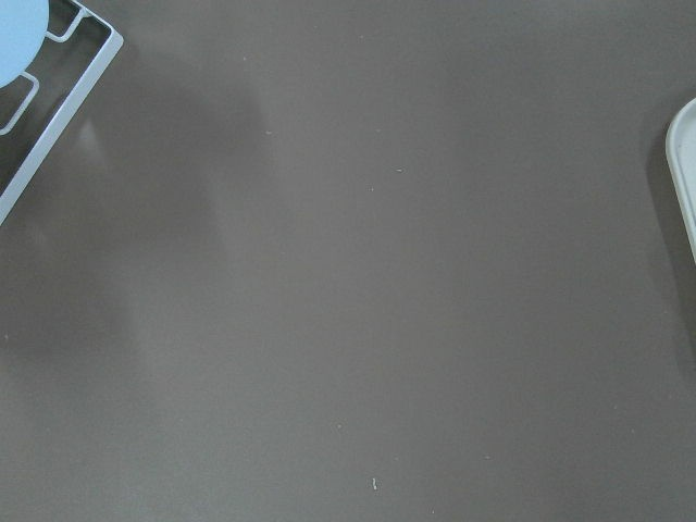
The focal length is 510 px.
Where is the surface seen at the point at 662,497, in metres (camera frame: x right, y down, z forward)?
(0.205, 0.153, 0.328)

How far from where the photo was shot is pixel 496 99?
1.089 ft

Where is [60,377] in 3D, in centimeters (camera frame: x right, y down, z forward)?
(-19.1, 7.6, 33.5)

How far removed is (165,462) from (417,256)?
0.214m

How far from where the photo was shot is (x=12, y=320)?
0.335 meters

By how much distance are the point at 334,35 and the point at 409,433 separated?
26.6 centimetres

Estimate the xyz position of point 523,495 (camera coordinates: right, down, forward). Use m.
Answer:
(0.114, 0.151, 0.329)

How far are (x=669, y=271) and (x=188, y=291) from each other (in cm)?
31.5

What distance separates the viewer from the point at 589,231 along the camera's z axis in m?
0.330

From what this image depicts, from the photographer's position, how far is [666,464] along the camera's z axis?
0.328 metres

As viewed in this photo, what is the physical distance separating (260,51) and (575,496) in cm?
35.8

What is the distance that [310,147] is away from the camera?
0.333m

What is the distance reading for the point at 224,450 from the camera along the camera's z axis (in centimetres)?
33.3

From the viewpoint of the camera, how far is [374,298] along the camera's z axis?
332mm

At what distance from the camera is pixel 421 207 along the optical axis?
0.332 m

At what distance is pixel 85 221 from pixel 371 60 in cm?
21.7

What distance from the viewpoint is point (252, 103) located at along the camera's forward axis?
0.334 m

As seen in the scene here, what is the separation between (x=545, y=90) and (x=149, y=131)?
0.262 meters
